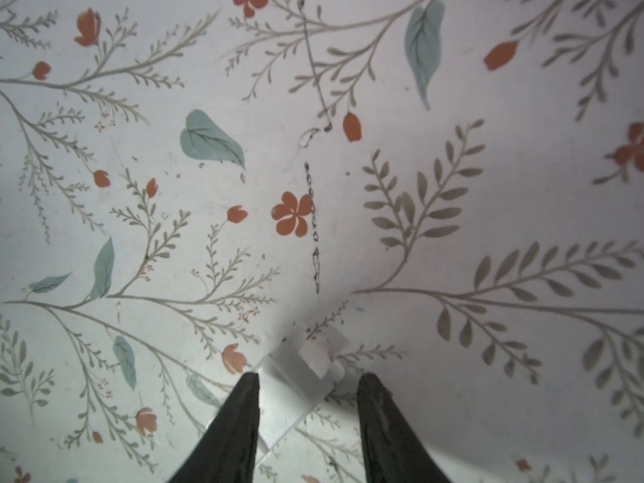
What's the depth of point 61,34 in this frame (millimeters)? ~119mm
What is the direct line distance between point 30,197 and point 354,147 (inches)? ~6.3in
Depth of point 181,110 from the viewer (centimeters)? ~11.0cm
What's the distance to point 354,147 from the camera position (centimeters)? ~9.8cm
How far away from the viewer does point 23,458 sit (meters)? ~0.135m
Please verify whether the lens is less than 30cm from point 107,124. yes
